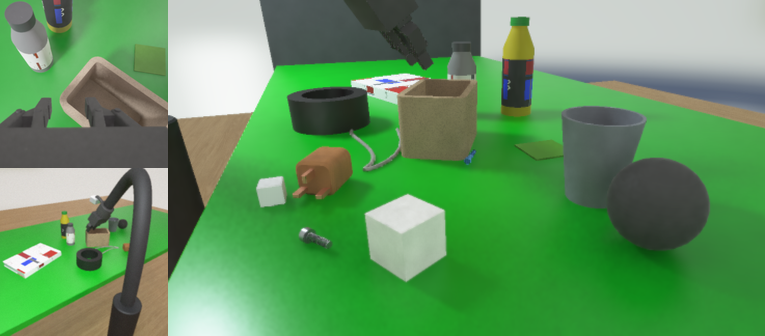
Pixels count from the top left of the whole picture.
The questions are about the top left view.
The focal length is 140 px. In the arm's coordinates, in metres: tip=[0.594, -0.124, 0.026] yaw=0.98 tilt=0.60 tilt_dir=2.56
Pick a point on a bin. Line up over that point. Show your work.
Bin: at (116, 95)
Spot straight below the gripper: (68, 106)
Offset right in the image ≈ 0.078 m
Offset up in the image ≈ 0.024 m
Image right, in the arm's axes = (cos(yaw), sin(yaw)) = (cos(0.98), sin(0.98)) = (0.557, 0.830)
Image up, in the arm's axes = (-sin(yaw), cos(yaw)) = (-0.830, 0.557)
Move = offset right * image right + offset up * image up = 0.078 * (0.557, 0.830) + 0.024 * (-0.830, 0.557) = (0.024, 0.078) m
Goal = tip + move = (0.594, -0.124) + (0.024, 0.078) = (0.618, -0.046) m
Distance to move = sqrt(0.024^2 + 0.078^2) = 0.082 m
Lined up before moving (within 0.02 m)? 0.082 >= 0.02, so no
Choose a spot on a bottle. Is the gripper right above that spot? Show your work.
Bottle: at (29, 36)
Spot straight below the gripper: (68, 106)
Offset right in the image ≈ -0.044 m
Offset up in the image ≈ 0.079 m
Image right, in the arm's axes = (cos(yaw), sin(yaw)) = (cos(0.98), sin(0.98)) = (0.557, 0.830)
Image up, in the arm's axes = (-sin(yaw), cos(yaw)) = (-0.830, 0.557)
Move = offset right * image right + offset up * image up = -0.044 * (0.557, 0.830) + 0.079 * (-0.830, 0.557) = (-0.090, 0.007) m
Goal = tip + move = (0.594, -0.124) + (-0.090, 0.007) = (0.504, -0.117) m
Distance to move = sqrt((-0.090)^2 + 0.007^2) = 0.090 m
Lined up (within 0.02 m)? 0.090 >= 0.02, so no
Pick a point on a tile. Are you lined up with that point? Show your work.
Tile: at (149, 60)
Spot straight below the gripper: (68, 106)
Offset right in the image ≈ 0.151 m
Offset up in the image ≈ 0.092 m
Image right, in the arm's axes = (cos(yaw), sin(yaw)) = (cos(0.98), sin(0.98)) = (0.557, 0.830)
Image up, in the arm's axes = (-sin(yaw), cos(yaw)) = (-0.830, 0.557)
Move = offset right * image right + offset up * image up = 0.151 * (0.557, 0.830) + 0.092 * (-0.830, 0.557) = (0.008, 0.177) m
Goal = tip + move = (0.594, -0.124) + (0.008, 0.177) = (0.602, 0.053) m
Distance to move = sqrt(0.008^2 + 0.177^2) = 0.177 m
Lined up (within 0.02 m)? 0.177 >= 0.02, so no
